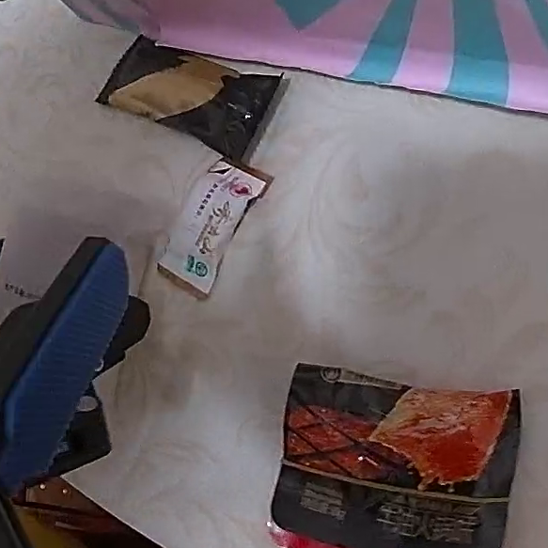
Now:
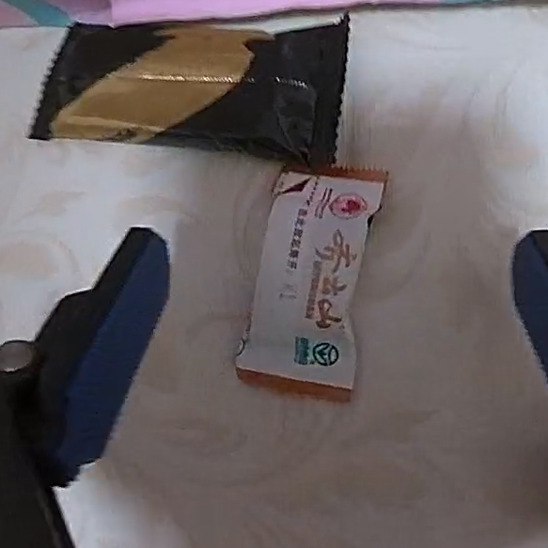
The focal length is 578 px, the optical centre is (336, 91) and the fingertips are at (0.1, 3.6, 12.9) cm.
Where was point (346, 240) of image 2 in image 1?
[230, 208]
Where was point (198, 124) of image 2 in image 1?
[184, 119]
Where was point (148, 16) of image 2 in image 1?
[178, 44]
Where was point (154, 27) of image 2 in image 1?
[179, 53]
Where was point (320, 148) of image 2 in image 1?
[241, 151]
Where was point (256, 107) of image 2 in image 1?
[215, 117]
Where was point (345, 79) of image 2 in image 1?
[275, 112]
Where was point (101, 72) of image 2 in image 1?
[143, 73]
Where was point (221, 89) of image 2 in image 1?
[200, 102]
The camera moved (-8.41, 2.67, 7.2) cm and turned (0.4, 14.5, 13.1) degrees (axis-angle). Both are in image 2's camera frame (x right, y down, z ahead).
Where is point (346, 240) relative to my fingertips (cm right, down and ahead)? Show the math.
In image 1: (230, 208)
Lens distortion: small
Without the rotation = (230, 208) rotated by (-0.4, -14.5, -13.1) degrees = (102, 262)
Shift in x = 102 - 346 = -244 px
Pixels from centre = 102 - 336 = -234 px
Depth = (focal length * move right - pixels from centre * move ahead) / shift = (578 * (-8.41) - (-234) * 7.2) / (-244) = (-4860.98 - (-1684.8)) / (-244) = -3176.18 / (-244) = 13.0 cm
Right of the camera = (x - centre x) * depth / focal length = (346 - 336) * 13.0 / 578 = 0.2 cm
Down from the camera = (y - centre y) * depth / focal length = (240 - 91) * 13.0 / 578 = 3.4 cm
From the fingertips = (right, down, depth) - fingertips = (0.2, 3.4, 13.0) - (0.1, 3.6, 12.9) = (0.1, -0.2, 0.1) cm
Would the fingertips close on that exact spot? yes
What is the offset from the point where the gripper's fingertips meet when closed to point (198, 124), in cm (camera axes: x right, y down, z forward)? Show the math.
In image 1: (184, 119)
Lens distortion: small
Without the rotation = (184, 119) rotated by (-0.4, -14.5, -13.1) degrees = (26, 181)
Shift in x = 26 - 198 = -172 px
Pixels from centre = 26 - 336 = -310 px
Depth = (focal length * move right - pixels from centre * move ahead) / shift = (578 * (-8.41) - (-310) * 7.2) / (-172) = (-4860.98 - (-2232)) / (-172) = -2628.98 / (-172) = 15.3 cm
Right of the camera = (x - centre x) * depth / focal length = (198 - 336) * 15.3 / 578 = -3.7 cm
Down from the camera = (y - centre y) * depth / focal length = (124 - 91) * 15.3 / 578 = 0.9 cm
From the fingertips = (right, down, depth) - fingertips = (-3.7, 0.9, 15.3) - (0.1, 3.6, 12.9) = (-3.8, -2.7, 2.4) cm
Would the fingertips close on that exact spot? no
